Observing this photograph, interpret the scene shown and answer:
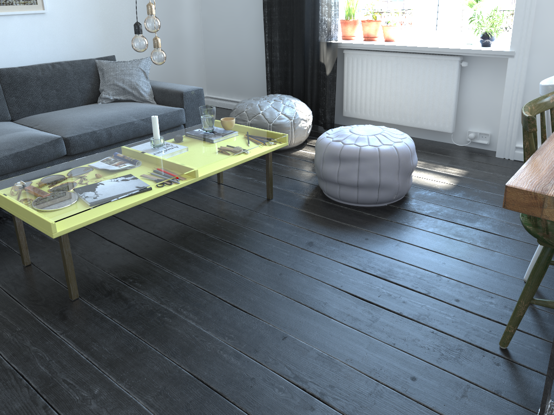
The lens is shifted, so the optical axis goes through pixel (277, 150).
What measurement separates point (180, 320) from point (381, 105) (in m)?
2.76

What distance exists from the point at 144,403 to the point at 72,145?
1.94 metres

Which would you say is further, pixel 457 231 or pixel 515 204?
pixel 457 231

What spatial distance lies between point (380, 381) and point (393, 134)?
63.5 inches

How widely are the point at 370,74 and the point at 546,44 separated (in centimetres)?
132

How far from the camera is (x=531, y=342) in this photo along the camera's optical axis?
1.65 m

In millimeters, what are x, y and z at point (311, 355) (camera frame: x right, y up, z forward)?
(117, -695, 1617)

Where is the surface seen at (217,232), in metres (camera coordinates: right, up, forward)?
(-0.31, -0.42, 2.48)

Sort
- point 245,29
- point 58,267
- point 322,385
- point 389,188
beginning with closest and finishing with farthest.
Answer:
point 322,385 < point 58,267 < point 389,188 < point 245,29

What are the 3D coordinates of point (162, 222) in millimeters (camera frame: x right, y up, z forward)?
(-624, -391, 2597)

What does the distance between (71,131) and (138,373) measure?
191 centimetres

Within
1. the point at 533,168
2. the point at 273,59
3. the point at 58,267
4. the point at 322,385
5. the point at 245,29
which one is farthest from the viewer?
the point at 245,29

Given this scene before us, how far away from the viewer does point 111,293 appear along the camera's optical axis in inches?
77.9

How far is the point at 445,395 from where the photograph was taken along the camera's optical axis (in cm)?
145

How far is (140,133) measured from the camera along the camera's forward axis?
3343 millimetres

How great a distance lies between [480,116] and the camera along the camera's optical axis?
11.9 feet

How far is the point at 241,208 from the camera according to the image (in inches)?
108

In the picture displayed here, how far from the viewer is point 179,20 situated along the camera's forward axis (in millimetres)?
4899

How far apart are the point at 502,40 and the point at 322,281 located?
2.71 m

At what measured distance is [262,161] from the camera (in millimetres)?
3499

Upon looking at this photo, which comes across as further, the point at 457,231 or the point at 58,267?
the point at 457,231

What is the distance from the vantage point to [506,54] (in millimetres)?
3269

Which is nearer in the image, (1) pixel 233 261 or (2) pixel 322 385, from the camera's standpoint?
(2) pixel 322 385
